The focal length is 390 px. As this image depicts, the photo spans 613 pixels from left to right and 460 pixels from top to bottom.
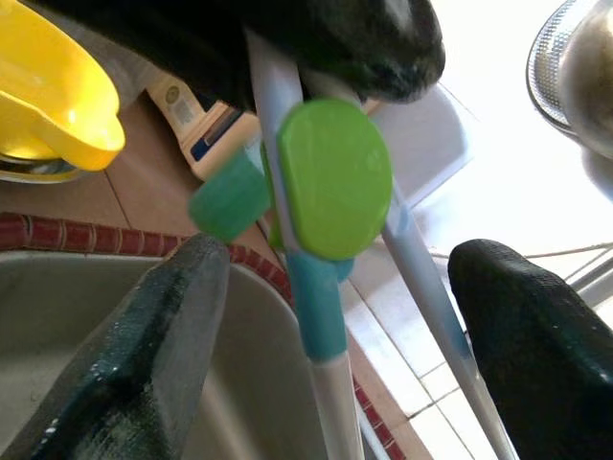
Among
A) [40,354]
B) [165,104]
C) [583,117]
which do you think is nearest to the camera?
[40,354]

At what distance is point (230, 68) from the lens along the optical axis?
0.062 meters

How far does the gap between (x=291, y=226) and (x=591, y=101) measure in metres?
0.382

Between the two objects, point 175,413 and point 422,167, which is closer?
point 175,413

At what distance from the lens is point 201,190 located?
14.38 inches

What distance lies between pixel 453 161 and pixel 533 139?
0.086 m

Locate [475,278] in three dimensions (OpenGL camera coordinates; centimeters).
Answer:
(3.9, -1.2, -8.8)

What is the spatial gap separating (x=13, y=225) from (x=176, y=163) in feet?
0.684

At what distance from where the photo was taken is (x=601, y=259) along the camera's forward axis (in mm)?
363

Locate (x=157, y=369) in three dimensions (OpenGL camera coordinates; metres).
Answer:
(-0.022, -0.022, -0.058)

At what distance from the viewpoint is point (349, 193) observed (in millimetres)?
66

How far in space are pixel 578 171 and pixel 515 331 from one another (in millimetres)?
422

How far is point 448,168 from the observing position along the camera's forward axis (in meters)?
0.456

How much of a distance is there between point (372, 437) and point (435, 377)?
11.4 cm

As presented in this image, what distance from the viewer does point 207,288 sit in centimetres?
8.5

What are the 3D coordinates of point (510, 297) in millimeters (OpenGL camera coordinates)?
(40, -14, -74)

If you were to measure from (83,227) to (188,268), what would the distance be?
0.209 m

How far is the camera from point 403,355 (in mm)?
447

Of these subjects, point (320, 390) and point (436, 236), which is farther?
point (436, 236)

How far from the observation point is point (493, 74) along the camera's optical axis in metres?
0.453

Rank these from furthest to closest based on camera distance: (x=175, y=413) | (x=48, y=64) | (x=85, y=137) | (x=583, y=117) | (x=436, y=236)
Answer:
(x=436, y=236), (x=583, y=117), (x=48, y=64), (x=85, y=137), (x=175, y=413)

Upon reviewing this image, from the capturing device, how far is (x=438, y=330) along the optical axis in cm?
8.4

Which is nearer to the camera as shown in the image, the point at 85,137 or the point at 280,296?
the point at 85,137
